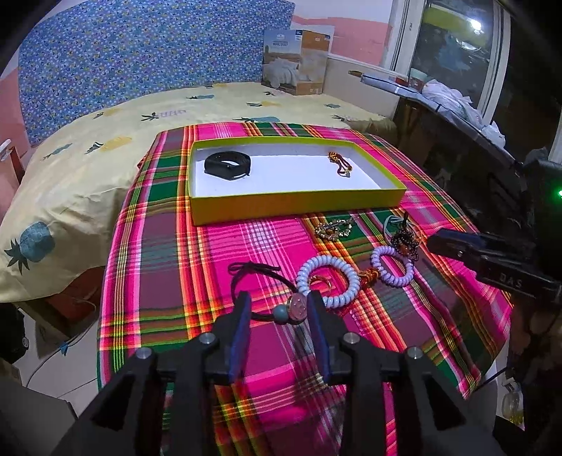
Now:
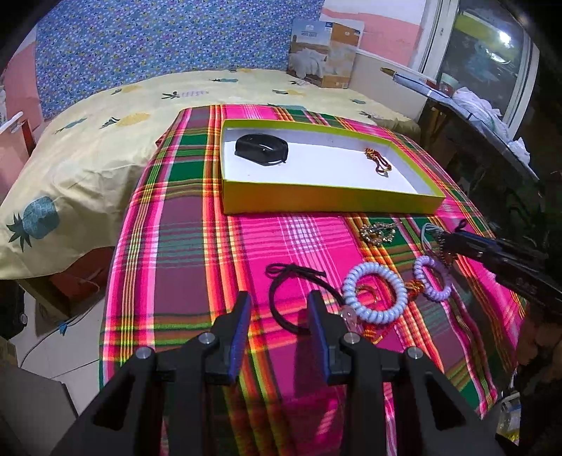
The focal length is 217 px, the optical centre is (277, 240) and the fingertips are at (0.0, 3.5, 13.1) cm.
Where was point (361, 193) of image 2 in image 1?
[319, 195]
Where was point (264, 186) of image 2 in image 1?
[226, 199]
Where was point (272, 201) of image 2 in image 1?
[235, 211]
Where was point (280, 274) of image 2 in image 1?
[240, 271]
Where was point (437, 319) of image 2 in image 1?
[399, 303]
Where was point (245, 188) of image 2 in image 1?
[209, 202]
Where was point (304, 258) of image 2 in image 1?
[262, 256]
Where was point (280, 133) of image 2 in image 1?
[246, 148]
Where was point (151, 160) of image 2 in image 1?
[133, 183]
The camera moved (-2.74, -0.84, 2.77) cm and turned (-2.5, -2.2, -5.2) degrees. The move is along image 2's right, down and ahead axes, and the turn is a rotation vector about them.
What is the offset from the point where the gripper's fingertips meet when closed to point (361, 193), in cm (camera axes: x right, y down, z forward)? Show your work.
Match in image 1: (319, 195)
Lens distortion: too large to triangulate
Depth ≈ 18.6 cm
Right of the camera ≈ 7.8 cm
Down from the camera ≈ -4.4 cm
Offset = (right, down, depth) − fingertips = (7.8, -4.4, 18.6) − (0.0, 3.5, 13.1) = (7.8, -7.9, 5.5) cm
Would the fingertips close on that exact spot? no
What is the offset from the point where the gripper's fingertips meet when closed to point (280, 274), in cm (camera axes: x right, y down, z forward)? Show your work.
Match in image 1: (240, 271)
Lens distortion: small
Corrected for the turn = (240, 271) rotated by (2.5, 2.2, 5.2) degrees = (246, 258)
Shift in x = 246 − 280 = -34 px
Pixels from centre = 246 − 277 = -31 px
Depth = (focal length × move right − pixels from centre × move ahead) / shift = (217 × (-2.74) − (-31) × 2.77) / (-34) = (-594.58 − (-85.87)) / (-34) = -508.71 / (-34) = 15.0 cm
Right of the camera = (x − centre x) × depth / focal length = (280 − 277) × 15.0 / 217 = 0.2 cm
Down from the camera = (y − centre y) × depth / focal length = (274 − 240) × 15.0 / 217 = 2.4 cm
Offset = (right, down, depth) − fingertips = (0.2, 2.4, 15.0) − (0.0, 3.5, 13.1) = (0.2, -1.1, 1.9) cm
Would the fingertips close on that exact spot? no
